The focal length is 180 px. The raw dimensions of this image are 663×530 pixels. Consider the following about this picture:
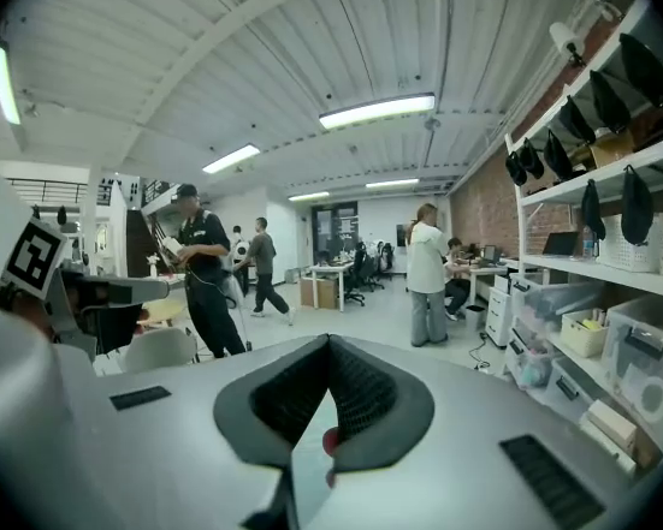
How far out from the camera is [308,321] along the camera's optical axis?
264.3 centimetres

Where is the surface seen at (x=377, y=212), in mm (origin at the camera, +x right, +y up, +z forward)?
(1308, 1500, 4952)

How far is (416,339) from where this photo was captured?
180.0 centimetres

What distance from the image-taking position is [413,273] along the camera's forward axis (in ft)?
5.69

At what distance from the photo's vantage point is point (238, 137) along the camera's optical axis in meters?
2.21

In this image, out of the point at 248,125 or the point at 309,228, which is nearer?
the point at 248,125

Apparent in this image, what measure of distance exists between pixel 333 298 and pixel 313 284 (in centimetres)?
42.2

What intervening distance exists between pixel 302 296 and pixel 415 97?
3.25m

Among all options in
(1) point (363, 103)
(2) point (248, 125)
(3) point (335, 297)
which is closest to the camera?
(1) point (363, 103)

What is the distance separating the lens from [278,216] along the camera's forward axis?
4.90 m

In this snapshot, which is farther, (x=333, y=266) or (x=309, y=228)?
(x=309, y=228)

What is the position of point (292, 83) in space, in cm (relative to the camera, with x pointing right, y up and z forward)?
(-40.9, 186.6, 134.1)

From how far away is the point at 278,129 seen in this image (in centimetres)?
214.4

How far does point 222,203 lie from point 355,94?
496.7cm

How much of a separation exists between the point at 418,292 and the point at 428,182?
3.60m

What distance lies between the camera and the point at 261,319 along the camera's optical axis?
8.877 feet

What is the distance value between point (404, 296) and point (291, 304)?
87.15 inches

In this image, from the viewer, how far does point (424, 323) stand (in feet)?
5.83

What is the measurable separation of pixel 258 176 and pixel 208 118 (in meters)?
2.23

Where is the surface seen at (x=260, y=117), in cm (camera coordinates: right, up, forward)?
(-93.2, 189.3, 182.9)

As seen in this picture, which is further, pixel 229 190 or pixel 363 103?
pixel 229 190

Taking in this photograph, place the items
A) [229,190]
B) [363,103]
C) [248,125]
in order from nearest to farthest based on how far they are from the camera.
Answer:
[363,103], [248,125], [229,190]

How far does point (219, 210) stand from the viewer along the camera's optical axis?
4965mm
